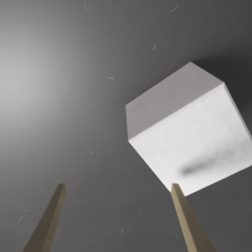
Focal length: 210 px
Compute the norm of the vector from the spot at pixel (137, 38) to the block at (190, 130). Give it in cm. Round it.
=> 7
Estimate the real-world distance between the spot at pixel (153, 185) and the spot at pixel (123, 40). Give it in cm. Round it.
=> 13
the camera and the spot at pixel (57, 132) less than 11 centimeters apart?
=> No
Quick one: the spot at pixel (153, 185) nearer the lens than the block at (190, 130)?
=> No
